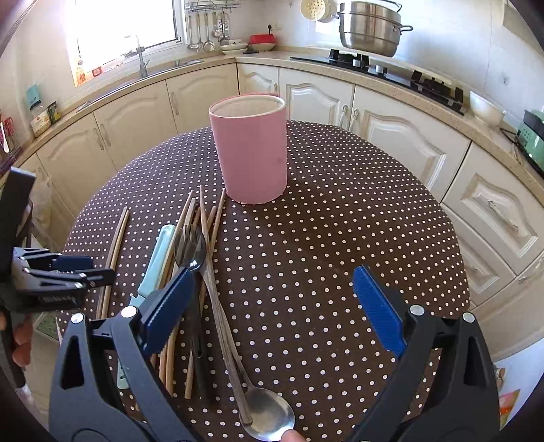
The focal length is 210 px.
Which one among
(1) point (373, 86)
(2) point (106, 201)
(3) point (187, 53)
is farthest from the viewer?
(3) point (187, 53)

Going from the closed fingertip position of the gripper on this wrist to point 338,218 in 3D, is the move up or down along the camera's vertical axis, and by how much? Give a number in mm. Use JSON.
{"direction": "up", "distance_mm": 27}

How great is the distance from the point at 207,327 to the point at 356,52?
915mm

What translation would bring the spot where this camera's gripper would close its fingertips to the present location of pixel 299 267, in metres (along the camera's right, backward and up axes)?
(0.023, -0.060, -0.017)

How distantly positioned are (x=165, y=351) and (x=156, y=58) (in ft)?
5.778

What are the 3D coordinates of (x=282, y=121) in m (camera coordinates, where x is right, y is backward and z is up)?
(0.009, -0.196, 0.088)

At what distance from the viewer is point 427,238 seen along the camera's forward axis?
201mm

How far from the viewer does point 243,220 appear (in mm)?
232

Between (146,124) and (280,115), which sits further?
(146,124)

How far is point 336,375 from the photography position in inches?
4.64

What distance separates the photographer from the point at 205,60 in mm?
1029

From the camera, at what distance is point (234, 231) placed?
22.1 cm

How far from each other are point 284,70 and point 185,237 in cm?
86.9

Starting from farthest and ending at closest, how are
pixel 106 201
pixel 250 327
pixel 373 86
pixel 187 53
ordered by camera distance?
pixel 187 53 → pixel 373 86 → pixel 106 201 → pixel 250 327

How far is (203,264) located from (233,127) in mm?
128

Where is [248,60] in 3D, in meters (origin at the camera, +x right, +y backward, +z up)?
(-0.134, -0.920, 0.810)

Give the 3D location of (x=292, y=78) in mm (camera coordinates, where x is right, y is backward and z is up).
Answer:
(82, -768, 559)

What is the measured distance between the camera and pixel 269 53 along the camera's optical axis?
42.26 inches

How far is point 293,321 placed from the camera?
0.505 ft

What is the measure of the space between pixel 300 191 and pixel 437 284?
0.199 metres

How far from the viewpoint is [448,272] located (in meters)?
0.166

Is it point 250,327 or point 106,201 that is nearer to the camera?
point 250,327

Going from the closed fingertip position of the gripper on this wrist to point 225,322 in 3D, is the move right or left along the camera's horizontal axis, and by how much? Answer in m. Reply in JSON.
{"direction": "left", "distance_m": 0.040}

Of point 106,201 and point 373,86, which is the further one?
point 373,86

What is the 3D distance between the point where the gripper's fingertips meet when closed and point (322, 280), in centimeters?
7.1

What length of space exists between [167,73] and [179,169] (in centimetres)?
92.6

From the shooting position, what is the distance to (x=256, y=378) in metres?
0.119
